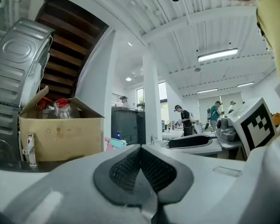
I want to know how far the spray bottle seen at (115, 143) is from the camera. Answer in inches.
About 10.3 in.
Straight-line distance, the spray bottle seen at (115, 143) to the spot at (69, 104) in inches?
About 25.5 in.
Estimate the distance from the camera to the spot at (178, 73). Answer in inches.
About 110.3 in.
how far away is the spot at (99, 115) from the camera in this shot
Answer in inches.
About 23.0 in.
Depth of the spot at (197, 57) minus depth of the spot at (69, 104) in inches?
About 42.7 in.
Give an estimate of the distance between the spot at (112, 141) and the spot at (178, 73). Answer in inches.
About 133.1 in.
